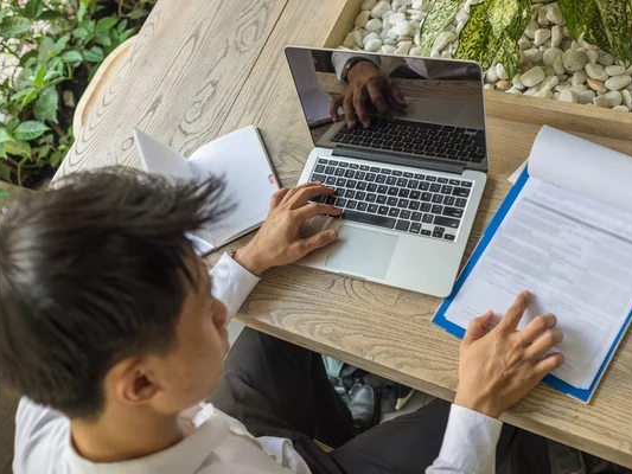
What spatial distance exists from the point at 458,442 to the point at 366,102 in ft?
1.50

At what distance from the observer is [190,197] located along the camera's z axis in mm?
595

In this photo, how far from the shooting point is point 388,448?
94 cm

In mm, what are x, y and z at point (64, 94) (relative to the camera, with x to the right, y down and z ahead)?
(-720, -410, 1875)

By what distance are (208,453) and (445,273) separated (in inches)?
14.5

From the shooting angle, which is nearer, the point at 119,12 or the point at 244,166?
the point at 244,166

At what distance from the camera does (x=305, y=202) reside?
94 cm

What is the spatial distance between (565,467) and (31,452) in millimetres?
793

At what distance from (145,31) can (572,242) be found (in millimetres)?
900

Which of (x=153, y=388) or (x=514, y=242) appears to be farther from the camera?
(x=514, y=242)

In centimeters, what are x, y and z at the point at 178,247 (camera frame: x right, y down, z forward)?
(-12, 1, 56)

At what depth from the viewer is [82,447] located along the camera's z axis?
0.66 m

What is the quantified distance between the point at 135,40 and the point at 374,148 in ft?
1.97

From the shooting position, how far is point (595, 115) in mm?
863

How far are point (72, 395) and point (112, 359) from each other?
0.18 feet

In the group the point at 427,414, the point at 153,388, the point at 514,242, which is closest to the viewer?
the point at 153,388

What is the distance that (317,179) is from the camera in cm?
98

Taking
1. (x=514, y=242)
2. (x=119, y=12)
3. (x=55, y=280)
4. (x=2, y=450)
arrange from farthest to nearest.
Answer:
(x=119, y=12)
(x=2, y=450)
(x=514, y=242)
(x=55, y=280)

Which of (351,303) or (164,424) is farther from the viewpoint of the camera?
(351,303)

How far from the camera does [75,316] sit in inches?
20.7

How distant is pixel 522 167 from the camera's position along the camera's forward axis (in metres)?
0.89

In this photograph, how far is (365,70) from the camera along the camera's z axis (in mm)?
834

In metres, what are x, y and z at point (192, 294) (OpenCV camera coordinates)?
(-0.11, 0.05, 0.61)
